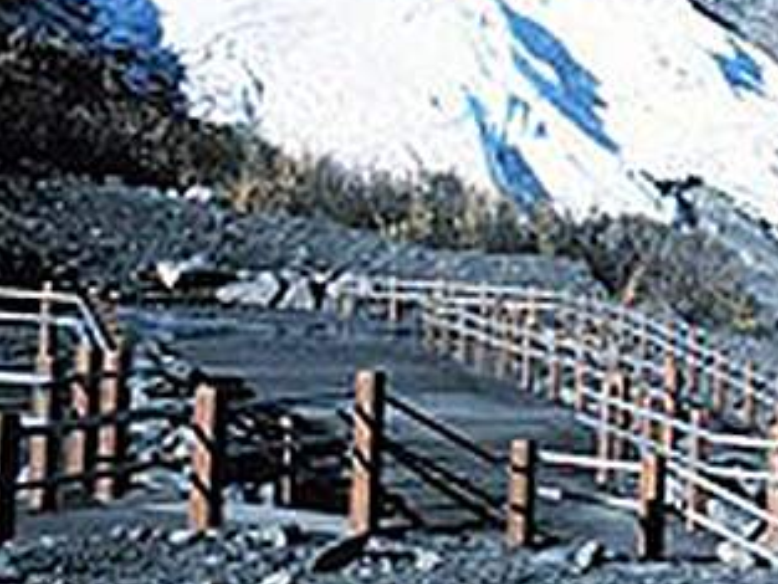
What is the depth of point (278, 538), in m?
11.41
